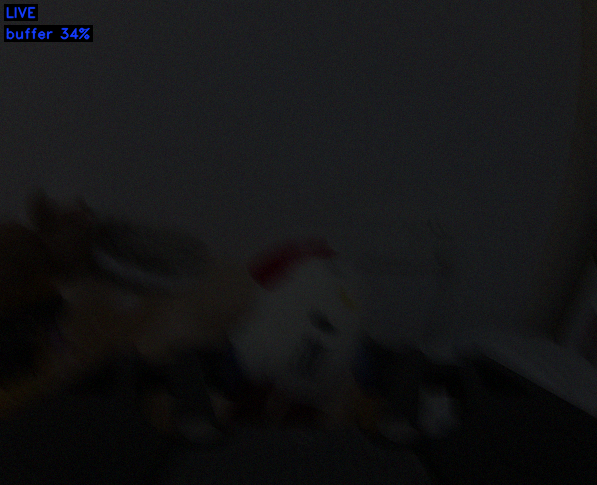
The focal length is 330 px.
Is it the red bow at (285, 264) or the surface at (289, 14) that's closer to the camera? The red bow at (285, 264)
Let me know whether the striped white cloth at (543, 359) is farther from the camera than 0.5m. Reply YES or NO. NO
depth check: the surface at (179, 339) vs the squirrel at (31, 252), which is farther The surface at (179, 339)
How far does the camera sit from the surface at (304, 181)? About 0.439m
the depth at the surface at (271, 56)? About 0.369m
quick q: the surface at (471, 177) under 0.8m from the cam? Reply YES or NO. YES
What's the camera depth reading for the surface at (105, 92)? About 0.364m
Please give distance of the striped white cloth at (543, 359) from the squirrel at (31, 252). About 0.538m
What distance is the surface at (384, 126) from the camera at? About 0.415m
